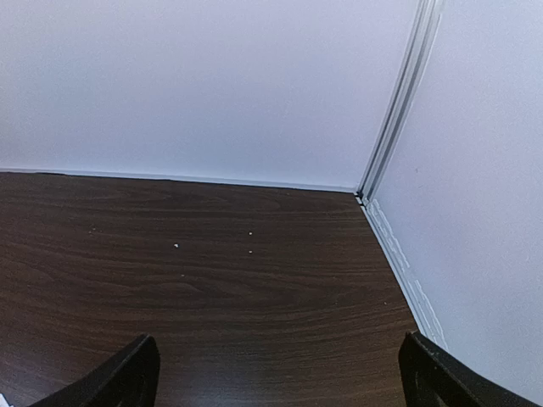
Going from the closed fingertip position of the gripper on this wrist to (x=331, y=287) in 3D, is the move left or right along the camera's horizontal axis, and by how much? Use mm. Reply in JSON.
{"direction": "right", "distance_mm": 75}

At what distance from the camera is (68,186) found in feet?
1.444

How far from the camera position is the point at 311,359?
11.42 inches

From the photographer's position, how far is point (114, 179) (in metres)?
0.481

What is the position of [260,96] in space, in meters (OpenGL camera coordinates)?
(-0.025, 0.181, -0.472)

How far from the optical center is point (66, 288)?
0.289 meters

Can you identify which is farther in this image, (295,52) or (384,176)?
(384,176)

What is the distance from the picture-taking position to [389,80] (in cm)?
47.9

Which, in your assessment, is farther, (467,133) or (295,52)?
(295,52)

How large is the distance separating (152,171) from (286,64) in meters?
0.318

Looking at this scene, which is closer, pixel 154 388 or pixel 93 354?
pixel 154 388

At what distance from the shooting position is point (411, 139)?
0.480 m

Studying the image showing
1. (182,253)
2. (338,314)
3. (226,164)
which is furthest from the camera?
(226,164)

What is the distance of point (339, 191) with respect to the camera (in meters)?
0.580

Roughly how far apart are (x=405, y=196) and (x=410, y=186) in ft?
0.065

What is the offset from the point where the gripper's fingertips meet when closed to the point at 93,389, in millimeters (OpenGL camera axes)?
(-49, 5, 39)

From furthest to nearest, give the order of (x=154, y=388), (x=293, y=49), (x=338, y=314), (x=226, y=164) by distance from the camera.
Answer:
(x=226, y=164), (x=293, y=49), (x=338, y=314), (x=154, y=388)

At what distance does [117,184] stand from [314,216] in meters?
0.360

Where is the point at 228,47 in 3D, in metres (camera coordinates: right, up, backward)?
(-0.076, 0.248, -0.415)

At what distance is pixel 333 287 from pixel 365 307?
0.053 m

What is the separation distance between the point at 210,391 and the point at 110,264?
21.0cm

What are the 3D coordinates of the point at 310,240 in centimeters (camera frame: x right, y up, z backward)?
(5.4, -6.1, -44.8)

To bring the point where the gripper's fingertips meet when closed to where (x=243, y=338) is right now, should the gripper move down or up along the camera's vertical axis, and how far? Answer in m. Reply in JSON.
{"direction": "down", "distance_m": 0.100}

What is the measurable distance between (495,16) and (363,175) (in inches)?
16.18

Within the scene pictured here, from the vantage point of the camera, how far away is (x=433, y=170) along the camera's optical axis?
42.3 cm

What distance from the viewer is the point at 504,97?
27.3cm

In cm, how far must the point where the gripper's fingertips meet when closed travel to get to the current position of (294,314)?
25.9
